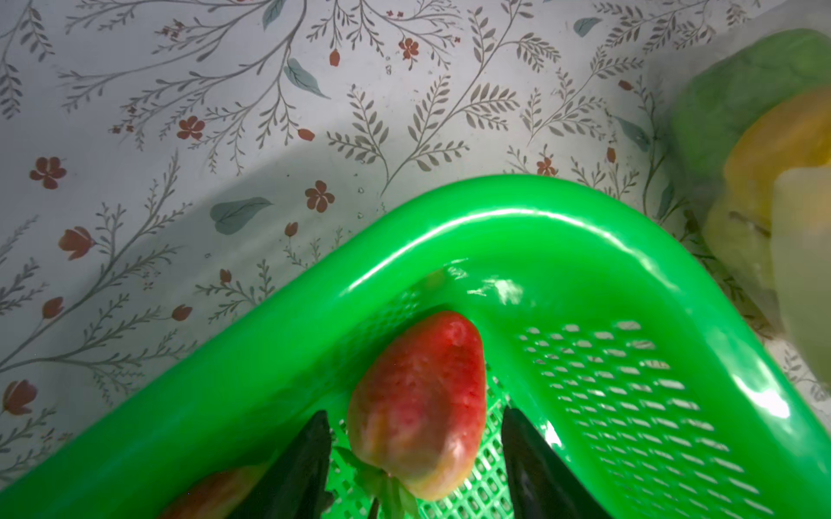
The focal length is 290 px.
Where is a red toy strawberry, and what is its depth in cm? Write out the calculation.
Location: (418, 405)
Opposite edges: (351, 451), (486, 381)
Apparent span = √((486 − 351)² + (451 − 381)²) = 152 px
Physical span ≈ 6.4 cm
Depth = focal length × physical span / apparent span = 290 × 6.4 / 152 = 12.2 cm
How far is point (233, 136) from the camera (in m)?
0.17
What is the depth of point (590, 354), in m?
0.12
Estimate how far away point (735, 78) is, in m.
0.15
